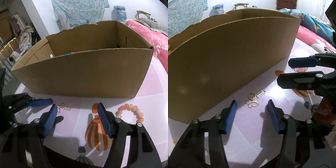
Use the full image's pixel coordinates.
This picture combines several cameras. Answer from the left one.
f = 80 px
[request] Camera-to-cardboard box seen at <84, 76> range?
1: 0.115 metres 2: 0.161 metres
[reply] 1
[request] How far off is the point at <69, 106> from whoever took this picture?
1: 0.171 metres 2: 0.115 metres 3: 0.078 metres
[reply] 1
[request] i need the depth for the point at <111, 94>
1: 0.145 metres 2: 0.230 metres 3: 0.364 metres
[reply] 1
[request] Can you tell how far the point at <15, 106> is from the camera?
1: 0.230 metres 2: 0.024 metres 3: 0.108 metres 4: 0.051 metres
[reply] 3
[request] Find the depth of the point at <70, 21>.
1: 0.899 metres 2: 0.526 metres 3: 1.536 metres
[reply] 3
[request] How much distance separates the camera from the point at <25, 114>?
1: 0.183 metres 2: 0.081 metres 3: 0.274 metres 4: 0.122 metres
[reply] 1
